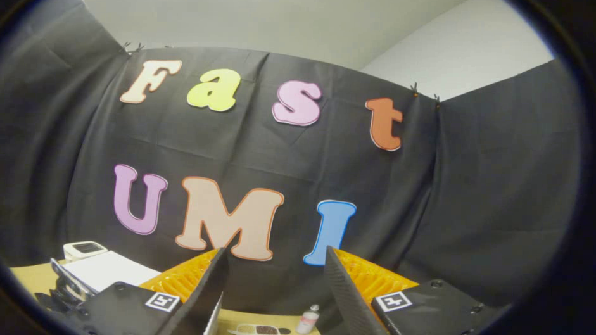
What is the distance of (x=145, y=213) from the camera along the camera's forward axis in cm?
61.3

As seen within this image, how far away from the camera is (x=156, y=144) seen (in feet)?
2.192

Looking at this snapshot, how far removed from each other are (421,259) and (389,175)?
466 millimetres

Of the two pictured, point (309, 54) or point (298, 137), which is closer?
point (298, 137)

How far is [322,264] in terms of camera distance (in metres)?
0.734

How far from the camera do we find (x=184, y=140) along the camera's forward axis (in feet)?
2.296

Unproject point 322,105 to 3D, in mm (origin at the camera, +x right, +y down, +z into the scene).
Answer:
(111, -303, 834)

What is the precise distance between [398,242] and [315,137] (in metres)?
0.649

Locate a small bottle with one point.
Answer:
[308,320]

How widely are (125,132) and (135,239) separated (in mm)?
534

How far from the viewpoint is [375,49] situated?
2004mm

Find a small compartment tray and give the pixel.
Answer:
(256,334)

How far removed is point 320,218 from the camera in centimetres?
76.1

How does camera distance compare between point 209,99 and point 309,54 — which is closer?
point 209,99

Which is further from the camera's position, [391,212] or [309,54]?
[309,54]

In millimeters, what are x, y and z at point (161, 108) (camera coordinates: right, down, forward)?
(-583, -290, 692)

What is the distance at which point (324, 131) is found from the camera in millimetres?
812

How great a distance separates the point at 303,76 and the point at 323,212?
687 millimetres

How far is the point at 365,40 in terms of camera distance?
6.148ft
